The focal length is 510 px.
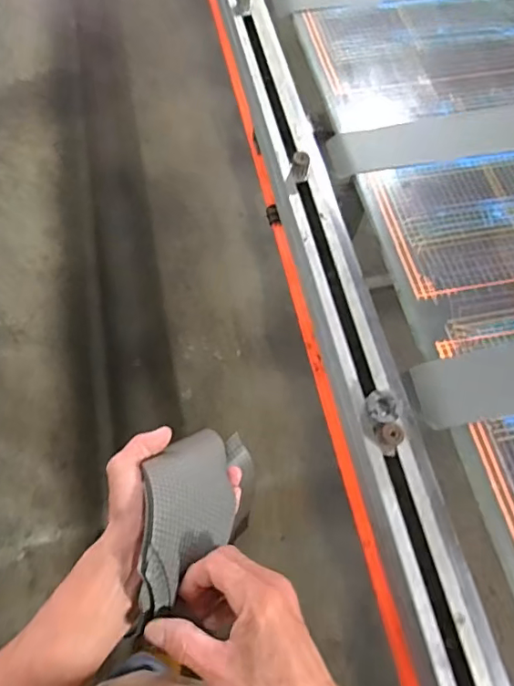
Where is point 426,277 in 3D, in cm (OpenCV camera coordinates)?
(22.4, -8.8, 69.7)

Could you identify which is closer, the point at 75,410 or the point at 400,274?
the point at 400,274

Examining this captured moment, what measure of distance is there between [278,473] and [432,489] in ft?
2.338

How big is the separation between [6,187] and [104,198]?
296 millimetres

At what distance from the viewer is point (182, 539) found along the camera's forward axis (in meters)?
0.386

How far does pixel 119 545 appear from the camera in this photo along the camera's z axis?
377 millimetres

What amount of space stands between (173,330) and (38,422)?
413 mm

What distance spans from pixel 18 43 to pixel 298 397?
152.3 cm

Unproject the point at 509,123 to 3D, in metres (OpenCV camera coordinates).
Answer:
(0.397, -0.348, 0.821)

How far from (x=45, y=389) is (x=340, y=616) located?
33.84 inches

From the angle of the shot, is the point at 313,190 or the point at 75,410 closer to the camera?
the point at 313,190

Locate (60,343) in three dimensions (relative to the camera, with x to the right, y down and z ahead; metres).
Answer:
(-0.520, 0.000, 1.322)

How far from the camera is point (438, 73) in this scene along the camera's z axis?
84.0 centimetres

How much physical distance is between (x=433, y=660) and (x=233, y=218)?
1247mm

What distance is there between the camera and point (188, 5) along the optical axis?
173.6 cm

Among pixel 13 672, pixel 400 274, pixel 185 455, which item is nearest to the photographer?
pixel 13 672

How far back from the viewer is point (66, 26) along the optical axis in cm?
170.1

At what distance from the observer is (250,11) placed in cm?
82.9

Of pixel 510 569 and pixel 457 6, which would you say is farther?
pixel 457 6

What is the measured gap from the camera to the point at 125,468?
0.411 metres

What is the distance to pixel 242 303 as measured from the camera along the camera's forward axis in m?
1.452

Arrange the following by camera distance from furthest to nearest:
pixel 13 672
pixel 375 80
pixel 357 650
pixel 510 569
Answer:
1. pixel 357 650
2. pixel 375 80
3. pixel 510 569
4. pixel 13 672

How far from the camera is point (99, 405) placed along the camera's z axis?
1.305 meters
